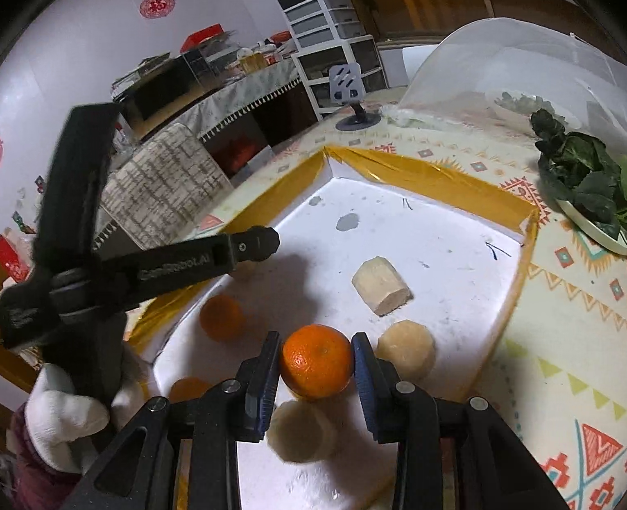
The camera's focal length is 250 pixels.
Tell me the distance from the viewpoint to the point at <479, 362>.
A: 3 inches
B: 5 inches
B: 5 inches
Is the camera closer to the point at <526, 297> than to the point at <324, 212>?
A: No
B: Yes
B: Yes
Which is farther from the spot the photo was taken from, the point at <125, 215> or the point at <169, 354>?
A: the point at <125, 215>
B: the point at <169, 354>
A: the point at <125, 215>
